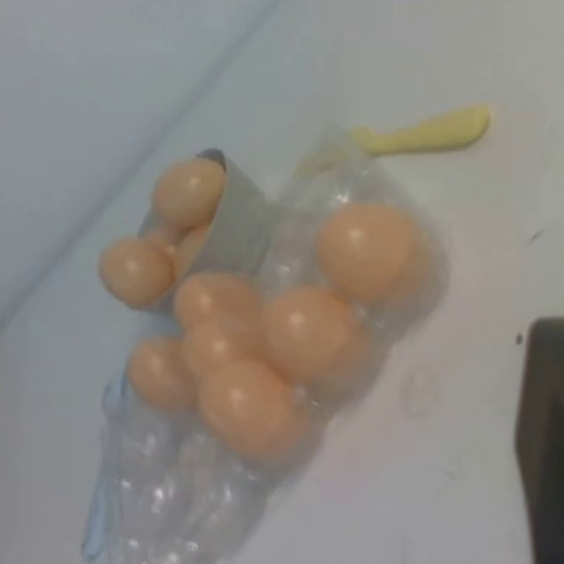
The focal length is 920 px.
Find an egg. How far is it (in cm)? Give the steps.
Location: (188, 191)
Edges: (176, 226), (199, 157)
Span in pixels = √((199 − 176)² + (226 − 157)²) = 73 px
Actual span ≈ 4.8 cm
Depth = focal length × actual span / span in pixels = 920 × 4.8 / 73 = 60.5 cm
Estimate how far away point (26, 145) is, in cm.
85.8
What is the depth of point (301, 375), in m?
0.413
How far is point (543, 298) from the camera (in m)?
0.353
